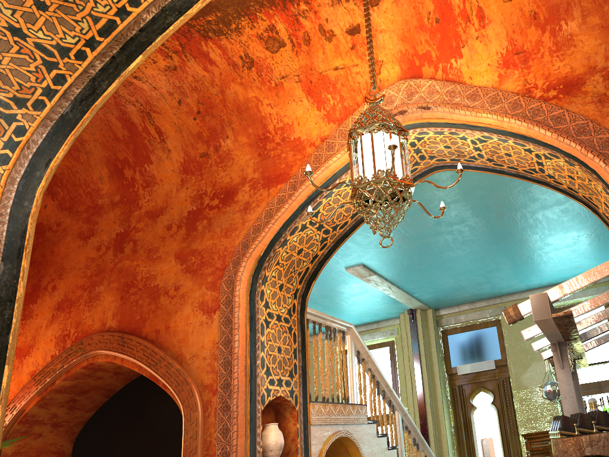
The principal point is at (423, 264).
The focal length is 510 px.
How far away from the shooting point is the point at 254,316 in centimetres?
512

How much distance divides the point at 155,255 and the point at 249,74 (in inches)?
87.5

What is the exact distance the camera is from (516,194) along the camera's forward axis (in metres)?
7.05

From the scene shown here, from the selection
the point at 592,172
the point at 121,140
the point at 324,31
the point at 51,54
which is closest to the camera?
the point at 51,54

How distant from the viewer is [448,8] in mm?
4614

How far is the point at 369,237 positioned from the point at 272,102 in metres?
2.95

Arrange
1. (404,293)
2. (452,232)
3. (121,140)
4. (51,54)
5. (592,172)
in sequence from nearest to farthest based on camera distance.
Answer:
(51,54)
(592,172)
(121,140)
(452,232)
(404,293)

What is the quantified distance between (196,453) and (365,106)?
143 inches

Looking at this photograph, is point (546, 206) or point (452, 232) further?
point (452, 232)

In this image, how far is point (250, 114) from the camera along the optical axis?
533 centimetres

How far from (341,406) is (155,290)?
259 cm

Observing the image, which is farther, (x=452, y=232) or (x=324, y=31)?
(x=452, y=232)

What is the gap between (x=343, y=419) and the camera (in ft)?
21.0

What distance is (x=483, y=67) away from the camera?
4742mm

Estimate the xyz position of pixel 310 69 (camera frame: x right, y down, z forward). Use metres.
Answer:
(-1.19, -1.94, 5.05)

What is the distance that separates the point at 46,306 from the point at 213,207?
2435 millimetres

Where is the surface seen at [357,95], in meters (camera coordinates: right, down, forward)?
(-0.72, -1.69, 5.06)

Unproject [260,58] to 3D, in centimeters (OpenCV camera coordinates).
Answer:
(-168, -204, 502)

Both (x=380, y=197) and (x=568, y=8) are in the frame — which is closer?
(x=380, y=197)

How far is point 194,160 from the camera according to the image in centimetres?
563

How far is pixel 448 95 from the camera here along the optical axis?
480 centimetres

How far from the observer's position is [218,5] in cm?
445

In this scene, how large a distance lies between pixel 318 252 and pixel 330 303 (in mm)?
5151
